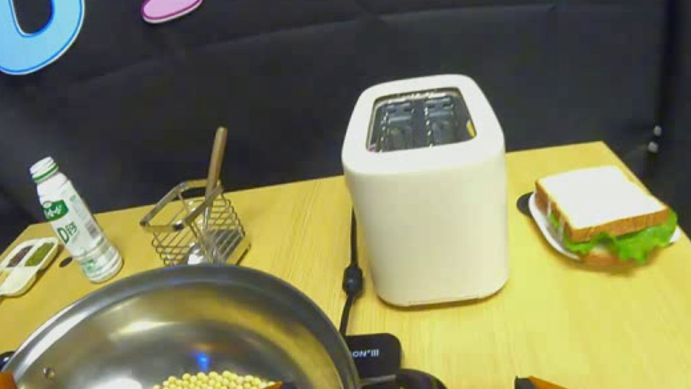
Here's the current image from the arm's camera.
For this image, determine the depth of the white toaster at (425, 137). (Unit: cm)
The white toaster at (425, 137) sits about 31.3cm away.
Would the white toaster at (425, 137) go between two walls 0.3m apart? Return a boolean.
true
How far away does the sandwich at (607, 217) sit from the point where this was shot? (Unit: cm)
33.8cm from the camera.
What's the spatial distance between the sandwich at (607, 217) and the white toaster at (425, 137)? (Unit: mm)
Just about 177mm.
